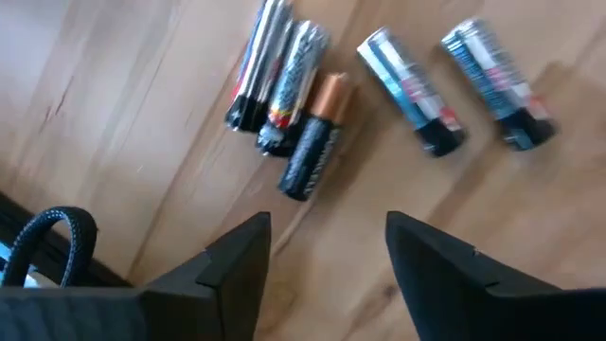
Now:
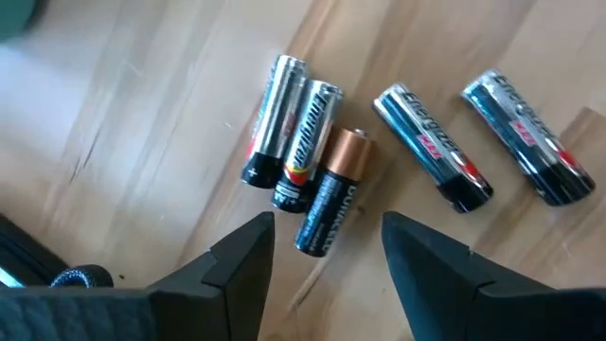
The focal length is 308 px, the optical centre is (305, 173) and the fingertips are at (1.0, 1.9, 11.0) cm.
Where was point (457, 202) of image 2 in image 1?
[432, 147]
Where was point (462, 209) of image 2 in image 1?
[436, 154]
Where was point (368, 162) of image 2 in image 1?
[351, 107]
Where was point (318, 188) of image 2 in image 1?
[302, 132]
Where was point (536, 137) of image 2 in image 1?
[508, 84]
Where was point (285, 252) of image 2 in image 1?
[267, 197]
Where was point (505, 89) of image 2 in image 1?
[483, 36]
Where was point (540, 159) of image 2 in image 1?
[510, 104]
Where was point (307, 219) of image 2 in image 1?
[290, 163]
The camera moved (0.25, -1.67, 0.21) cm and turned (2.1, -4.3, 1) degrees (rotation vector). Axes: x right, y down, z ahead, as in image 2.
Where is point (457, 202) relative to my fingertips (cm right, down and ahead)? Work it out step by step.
Match in image 1: (432, 147)
Lens distortion: small
With the camera's turn undone = (432, 147) rotated by (-2.1, 4.3, -1) degrees = (459, 155)
Parallax in y = 155 - 202 = -47 px
Pixels from centre = 155 - 173 = -18 px
Depth = (focal length * move down - pixels from centre * move ahead) / parallax = (308 * (-1.67) - (-18) * 0.21) / (-47) = (-514.36 - (-3.78)) / (-47) = -510.58 / (-47) = 10.9 cm
Right of the camera = (x - centre x) * depth / focal length = (457 - 305) * 10.9 / 308 = 5.4 cm
Down from the camera = (y - centre y) * depth / focal length = (202 - 173) * 10.9 / 308 = 1.0 cm
Offset = (right, down, depth) - fingertips = (5.4, 1.0, 10.9) - (1.0, 1.9, 11.0) = (4.4, -0.9, -0.1) cm
If I closed now, would that point be between the fingertips? maybe
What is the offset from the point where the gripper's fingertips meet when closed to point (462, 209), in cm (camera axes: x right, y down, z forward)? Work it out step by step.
Match in image 1: (436, 154)
Lens distortion: small
With the camera's turn undone = (436, 154) rotated by (-2.1, 4.3, -1) degrees = (464, 162)
Parallax in y = 162 - 209 = -47 px
Pixels from centre = 162 - 173 = -11 px
Depth = (focal length * move down - pixels from centre * move ahead) / parallax = (308 * (-1.67) - (-11) * 0.21) / (-47) = (-514.36 - (-2.31)) / (-47) = -512.05 / (-47) = 10.9 cm
Right of the camera = (x - centre x) * depth / focal length = (462 - 305) * 10.9 / 308 = 5.6 cm
Down from the camera = (y - centre y) * depth / focal length = (209 - 173) * 10.9 / 308 = 1.3 cm
Offset = (right, down, depth) - fingertips = (5.6, 1.3, 10.9) - (1.0, 1.9, 11.0) = (4.6, -0.6, -0.1) cm
If I closed now, would that point be between the fingertips? maybe
